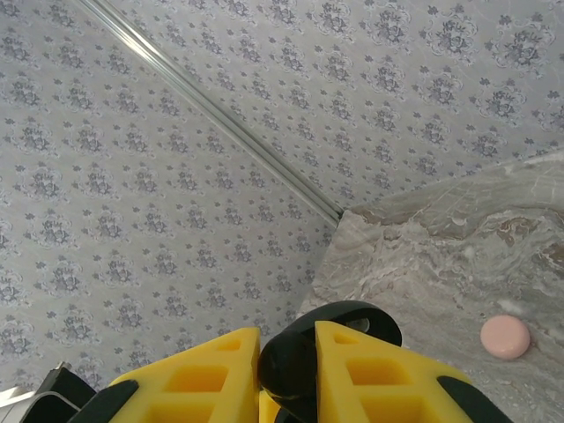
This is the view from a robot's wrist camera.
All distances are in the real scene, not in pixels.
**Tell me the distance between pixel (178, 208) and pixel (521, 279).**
61.3 cm

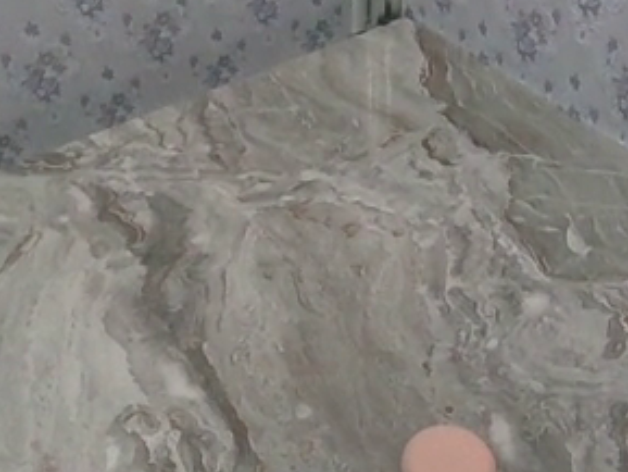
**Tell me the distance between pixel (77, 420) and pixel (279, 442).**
12.6 cm

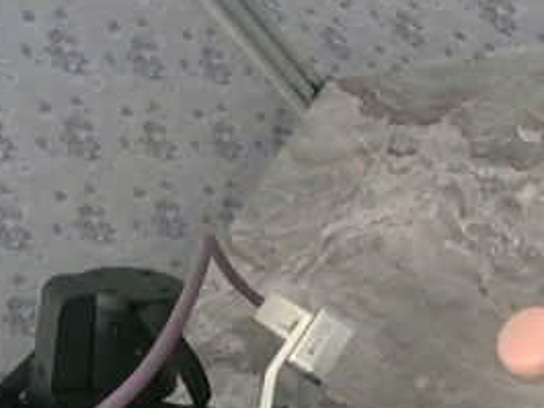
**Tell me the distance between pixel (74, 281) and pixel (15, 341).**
44.2 cm

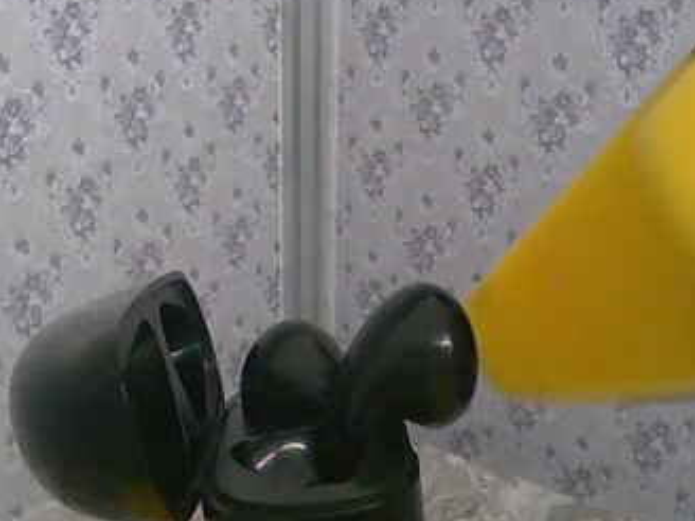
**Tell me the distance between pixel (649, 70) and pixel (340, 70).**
29.1 cm

